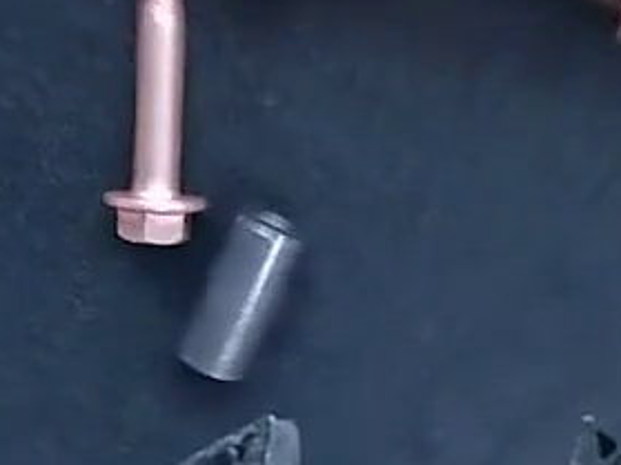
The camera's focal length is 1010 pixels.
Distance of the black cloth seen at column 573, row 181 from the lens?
22.1cm
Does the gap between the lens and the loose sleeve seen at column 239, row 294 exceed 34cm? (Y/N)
N
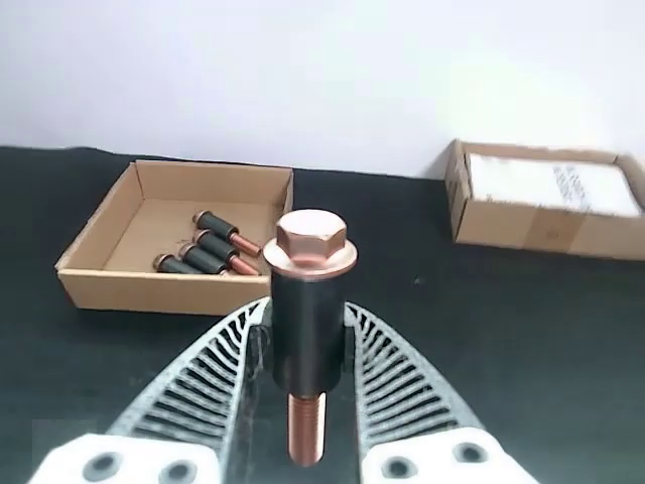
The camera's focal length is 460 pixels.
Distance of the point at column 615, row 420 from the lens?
30.5cm
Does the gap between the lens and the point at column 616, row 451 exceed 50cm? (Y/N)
N
